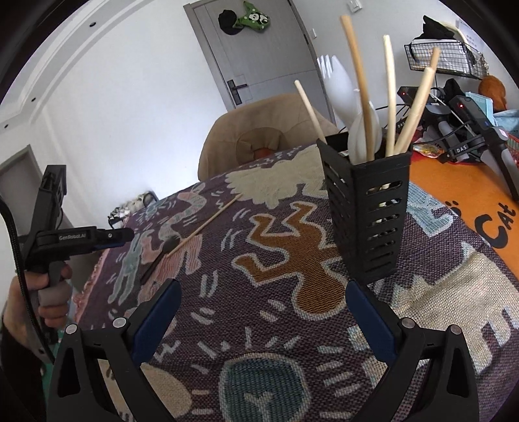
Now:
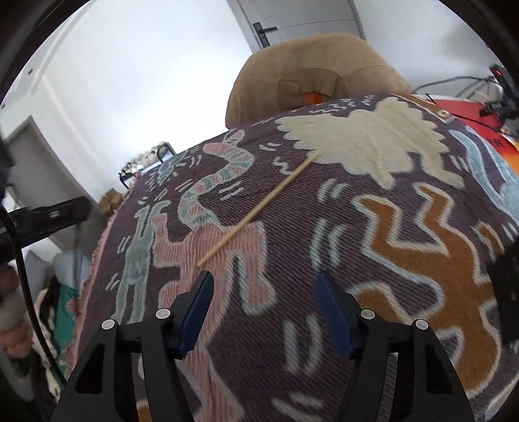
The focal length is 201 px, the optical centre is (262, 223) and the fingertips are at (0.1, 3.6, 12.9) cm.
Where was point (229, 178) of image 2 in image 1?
[190, 214]
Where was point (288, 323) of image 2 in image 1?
[204, 275]
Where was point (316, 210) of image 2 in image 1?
[229, 225]
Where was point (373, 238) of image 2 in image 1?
[253, 233]
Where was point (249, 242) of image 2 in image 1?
[194, 244]
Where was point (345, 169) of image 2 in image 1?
[252, 202]
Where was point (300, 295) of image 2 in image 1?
[212, 263]
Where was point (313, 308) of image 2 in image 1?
[217, 267]
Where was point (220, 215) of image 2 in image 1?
[182, 233]
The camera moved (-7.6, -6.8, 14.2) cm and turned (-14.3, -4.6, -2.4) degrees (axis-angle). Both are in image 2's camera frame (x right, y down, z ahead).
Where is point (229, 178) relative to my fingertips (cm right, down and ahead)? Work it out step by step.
Match in image 1: (190, 214)
Lens distortion: too large to triangulate
Depth ≈ 26.6 cm
Right of the camera ≈ -4.5 cm
Down from the camera ≈ -6.2 cm
From the fingertips = (right, down, depth) - fingertips = (-4.5, -6.2, 26.6) - (0.1, 3.6, 12.9) = (-4.6, -9.8, 13.7) cm
Would the fingertips close on that exact spot? no
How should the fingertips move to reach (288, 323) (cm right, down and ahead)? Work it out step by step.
Match in image 1: (204, 275)
Lens distortion: small
Corrected for the turn = (204, 275) rotated by (14.3, 4.6, 2.4) degrees = (222, 221)
Shift in y = 221 - 323 = -102 px
Pixels from centre = 221 - 223 = -2 px
Depth = (focal length * move down - pixels from centre * move ahead) / shift = (201 * (-6.8) - (-2) * 14.2) / (-102) = (-1366.8 - (-28.4)) / (-102) = -1338.4 / (-102) = 13.1 cm
Right of the camera ≈ 1.8 cm
Down from the camera ≈ 7.2 cm
From the fingertips = (right, down, depth) - fingertips = (1.8, 7.2, 13.1) - (0.1, 3.6, 12.9) = (1.7, 3.6, 0.2) cm
Would the fingertips close on that exact spot? no
